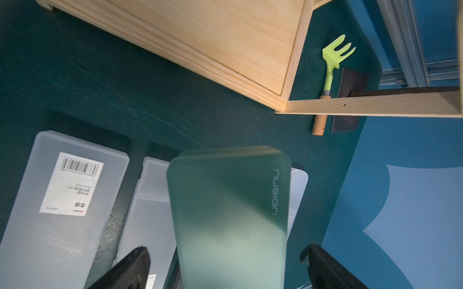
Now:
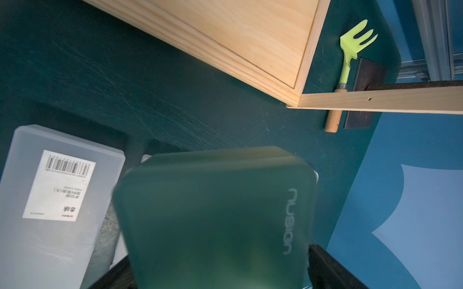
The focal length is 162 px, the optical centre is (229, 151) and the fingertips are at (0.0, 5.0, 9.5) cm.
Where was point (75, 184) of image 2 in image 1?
[85, 182]
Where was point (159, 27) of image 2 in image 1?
[159, 46]
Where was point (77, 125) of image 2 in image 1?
[87, 131]
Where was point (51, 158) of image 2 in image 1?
[66, 159]
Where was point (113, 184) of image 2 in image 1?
[119, 182]
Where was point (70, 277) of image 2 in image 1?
[77, 269]
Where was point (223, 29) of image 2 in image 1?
[215, 46]
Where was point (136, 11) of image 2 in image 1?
[141, 34]
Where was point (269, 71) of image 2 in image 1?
[257, 81]
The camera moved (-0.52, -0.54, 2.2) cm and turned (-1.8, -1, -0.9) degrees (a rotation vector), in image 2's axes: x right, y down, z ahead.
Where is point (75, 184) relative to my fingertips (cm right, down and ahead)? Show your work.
Match in image 1: (85, 182)
Lens distortion: small
Corrected for the turn = (85, 182) rotated by (1.8, 1, 0.9) degrees = (90, 174)
Parallax in x = 90 - 75 = 15 px
Pixels from centre = 90 - 229 = -139 px
Depth = (focal length * move right - pixels from centre * move ahead) / parallax = (162 * (-0.52) - (-139) * 2.2) / 15 = (-84.24 - (-305.8)) / 15 = 221.56 / 15 = 14.8 cm
Right of the camera: about -14.1 cm
Down from the camera: about 2.7 cm
Offset = (right, down, depth) - fingertips = (-14.1, 2.7, 14.8) - (0.0, 5.0, 9.5) = (-14.1, -2.3, 5.3) cm
Between the fingers? no
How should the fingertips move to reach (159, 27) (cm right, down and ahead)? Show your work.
Match in image 1: (159, 46)
Lens distortion: small
Corrected for the turn = (159, 46) rotated by (1.8, 1, 0.9) degrees = (163, 38)
Parallax in y = 38 - 27 = 11 px
Pixels from centre = 38 - 151 = -113 px
Depth = (focal length * move down - pixels from centre * move ahead) / parallax = (162 * (-0.54) - (-113) * 2.2) / 11 = (-87.48 - (-248.6)) / 11 = 161.12 / 11 = 14.6 cm
Right of the camera: about -6.4 cm
Down from the camera: about -10.5 cm
Offset = (right, down, depth) - fingertips = (-6.4, -10.5, 14.6) - (0.0, 5.0, 9.5) = (-6.4, -15.5, 5.1) cm
Between the fingers? no
